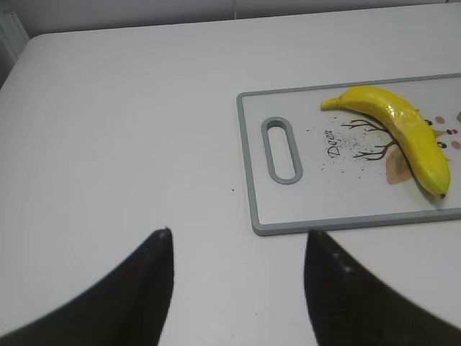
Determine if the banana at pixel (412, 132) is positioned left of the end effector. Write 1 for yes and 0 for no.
0
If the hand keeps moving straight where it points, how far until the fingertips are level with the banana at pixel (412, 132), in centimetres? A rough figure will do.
30 centimetres.
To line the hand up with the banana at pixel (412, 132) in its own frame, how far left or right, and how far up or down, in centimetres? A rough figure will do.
20 centimetres to the right, 4 centimetres down.
